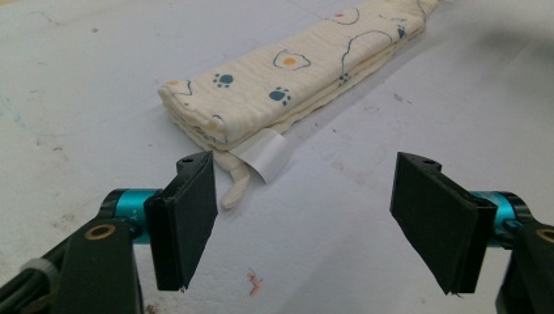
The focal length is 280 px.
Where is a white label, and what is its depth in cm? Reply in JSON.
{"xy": [267, 156], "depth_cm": 18.0}
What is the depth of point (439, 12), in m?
0.352
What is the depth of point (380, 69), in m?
0.266
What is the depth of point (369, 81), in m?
0.254
